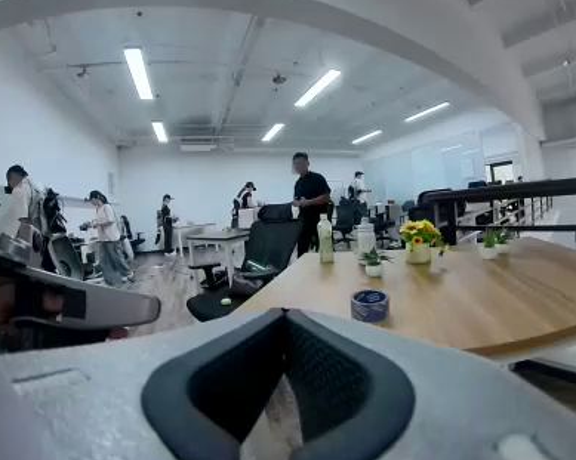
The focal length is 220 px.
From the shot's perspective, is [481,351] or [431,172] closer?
[481,351]

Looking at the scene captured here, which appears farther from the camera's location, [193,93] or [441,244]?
[193,93]

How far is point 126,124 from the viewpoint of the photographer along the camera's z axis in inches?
166.09

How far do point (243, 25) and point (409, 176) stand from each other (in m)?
4.714

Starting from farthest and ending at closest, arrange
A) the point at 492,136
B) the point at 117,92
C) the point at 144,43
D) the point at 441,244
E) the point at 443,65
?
the point at 492,136 > the point at 117,92 > the point at 144,43 > the point at 443,65 > the point at 441,244

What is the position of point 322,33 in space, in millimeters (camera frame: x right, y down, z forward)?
(478, -2789, 2456)

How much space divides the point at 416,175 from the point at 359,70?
111.99 inches

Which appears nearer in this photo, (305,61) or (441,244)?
(441,244)

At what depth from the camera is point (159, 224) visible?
4.991 metres

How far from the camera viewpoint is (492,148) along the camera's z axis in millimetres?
3674

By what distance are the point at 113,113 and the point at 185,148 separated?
194.5cm

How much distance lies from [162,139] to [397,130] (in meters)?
5.809

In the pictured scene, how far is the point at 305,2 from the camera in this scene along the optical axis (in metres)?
0.863

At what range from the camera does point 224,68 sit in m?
3.067

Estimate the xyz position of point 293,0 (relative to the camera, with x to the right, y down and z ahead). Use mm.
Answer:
(24, -1236, 849)

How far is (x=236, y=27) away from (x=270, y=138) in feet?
10.578

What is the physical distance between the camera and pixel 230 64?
2921 mm

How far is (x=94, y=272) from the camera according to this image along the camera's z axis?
134.33 inches

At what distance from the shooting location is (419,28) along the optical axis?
3.914ft

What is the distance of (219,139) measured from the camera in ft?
17.627

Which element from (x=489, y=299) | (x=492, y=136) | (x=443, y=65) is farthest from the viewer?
(x=492, y=136)

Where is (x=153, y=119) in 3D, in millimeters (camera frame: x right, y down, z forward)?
(-3104, -2457, 4281)

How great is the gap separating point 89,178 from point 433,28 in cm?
578.4
